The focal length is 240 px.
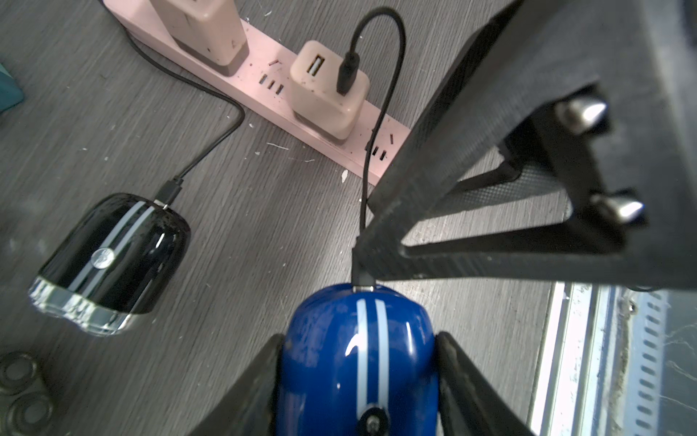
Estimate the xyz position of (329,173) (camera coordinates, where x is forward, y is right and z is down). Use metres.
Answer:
(0.198, -0.021, -0.028)

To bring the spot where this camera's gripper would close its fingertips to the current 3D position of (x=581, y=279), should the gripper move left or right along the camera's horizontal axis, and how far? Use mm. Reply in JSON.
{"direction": "right", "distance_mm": 49}

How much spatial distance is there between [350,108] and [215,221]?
12.1 centimetres

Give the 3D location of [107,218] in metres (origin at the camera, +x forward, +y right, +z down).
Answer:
(0.136, -0.138, 0.004)

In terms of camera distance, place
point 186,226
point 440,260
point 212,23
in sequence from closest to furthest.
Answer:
point 440,260
point 212,23
point 186,226

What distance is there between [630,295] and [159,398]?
401mm

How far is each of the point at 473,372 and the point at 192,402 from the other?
0.179 m

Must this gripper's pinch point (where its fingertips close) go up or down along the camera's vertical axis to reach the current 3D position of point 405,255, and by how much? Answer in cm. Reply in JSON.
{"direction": "up", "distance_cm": 3.9}

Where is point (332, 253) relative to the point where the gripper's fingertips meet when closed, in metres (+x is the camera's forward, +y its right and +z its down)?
(0.093, -0.017, -0.019)

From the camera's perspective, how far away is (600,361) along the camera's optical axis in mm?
222

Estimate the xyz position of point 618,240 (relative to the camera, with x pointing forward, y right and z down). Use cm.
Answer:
(4.9, 5.3, 0.6)

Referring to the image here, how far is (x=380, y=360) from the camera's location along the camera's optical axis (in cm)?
6.8

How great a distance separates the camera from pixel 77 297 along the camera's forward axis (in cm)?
12.6

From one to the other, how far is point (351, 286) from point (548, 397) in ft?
0.798

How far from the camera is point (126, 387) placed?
150 millimetres

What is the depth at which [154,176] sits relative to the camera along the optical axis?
0.172 metres

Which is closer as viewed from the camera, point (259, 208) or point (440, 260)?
point (440, 260)

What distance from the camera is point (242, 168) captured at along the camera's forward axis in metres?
0.184

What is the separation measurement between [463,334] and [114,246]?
244mm

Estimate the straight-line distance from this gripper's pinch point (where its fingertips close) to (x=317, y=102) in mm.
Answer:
122

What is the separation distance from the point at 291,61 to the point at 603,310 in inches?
13.53

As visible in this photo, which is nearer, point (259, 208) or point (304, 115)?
point (304, 115)

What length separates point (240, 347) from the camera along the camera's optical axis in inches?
6.50

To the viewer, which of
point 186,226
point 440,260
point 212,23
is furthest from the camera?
point 186,226

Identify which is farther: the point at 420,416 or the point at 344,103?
the point at 344,103

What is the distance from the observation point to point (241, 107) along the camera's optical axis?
18.8 cm

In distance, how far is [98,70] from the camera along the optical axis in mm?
175
